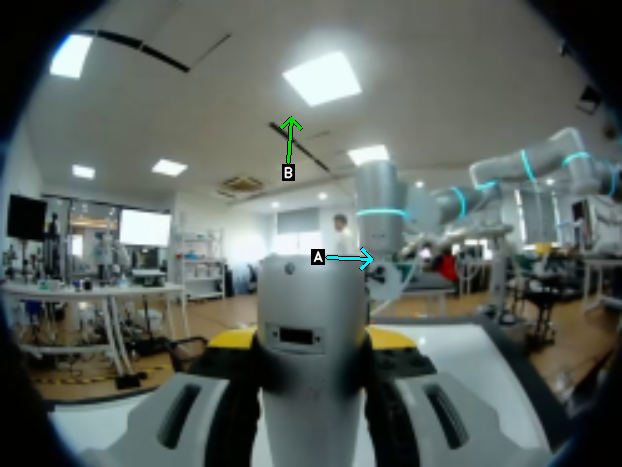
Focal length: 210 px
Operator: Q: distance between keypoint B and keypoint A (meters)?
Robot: 2.37 m
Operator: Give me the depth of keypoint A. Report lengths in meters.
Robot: 0.40 m
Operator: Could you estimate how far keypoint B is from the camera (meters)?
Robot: 2.17 m
